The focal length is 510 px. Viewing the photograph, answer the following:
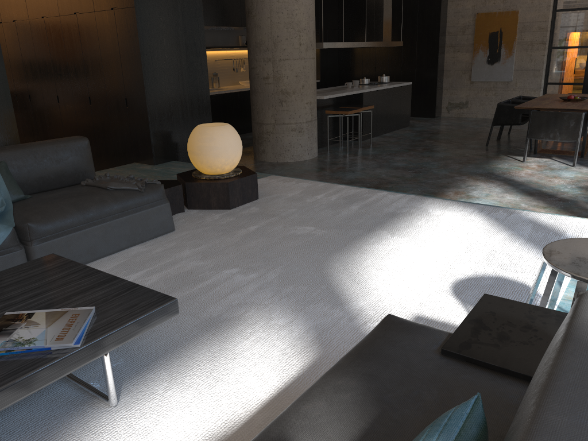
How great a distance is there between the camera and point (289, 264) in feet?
10.00

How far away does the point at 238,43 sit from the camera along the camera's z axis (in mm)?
11860

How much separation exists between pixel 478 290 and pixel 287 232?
1.40 metres

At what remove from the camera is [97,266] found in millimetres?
3108

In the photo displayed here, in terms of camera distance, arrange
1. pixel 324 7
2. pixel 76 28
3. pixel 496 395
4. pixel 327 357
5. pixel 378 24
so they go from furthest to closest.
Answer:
pixel 324 7
pixel 378 24
pixel 76 28
pixel 327 357
pixel 496 395

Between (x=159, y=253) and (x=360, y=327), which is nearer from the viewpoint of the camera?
(x=360, y=327)

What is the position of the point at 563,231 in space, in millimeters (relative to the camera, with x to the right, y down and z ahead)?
(1814, 71, 3426)

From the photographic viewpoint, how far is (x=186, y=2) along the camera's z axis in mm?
5966

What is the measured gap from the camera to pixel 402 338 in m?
1.53

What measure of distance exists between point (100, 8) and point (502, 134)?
7.50 metres

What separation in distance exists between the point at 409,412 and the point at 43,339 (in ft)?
3.93

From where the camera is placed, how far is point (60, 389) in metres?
1.95

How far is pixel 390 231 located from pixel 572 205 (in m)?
3.05

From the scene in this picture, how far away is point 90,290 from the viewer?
2.07 meters

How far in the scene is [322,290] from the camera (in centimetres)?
269

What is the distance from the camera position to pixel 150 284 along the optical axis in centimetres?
284

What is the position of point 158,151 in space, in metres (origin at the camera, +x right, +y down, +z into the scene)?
(-1.59, -0.81, 5.98)

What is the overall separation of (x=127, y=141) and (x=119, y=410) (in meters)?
4.81

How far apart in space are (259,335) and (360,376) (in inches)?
39.5

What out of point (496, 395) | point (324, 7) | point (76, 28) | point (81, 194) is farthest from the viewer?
point (324, 7)

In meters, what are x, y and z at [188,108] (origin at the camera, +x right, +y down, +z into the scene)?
(-1.30, -1.37, 6.24)

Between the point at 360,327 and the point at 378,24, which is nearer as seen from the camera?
the point at 360,327

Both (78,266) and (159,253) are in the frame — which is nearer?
(78,266)
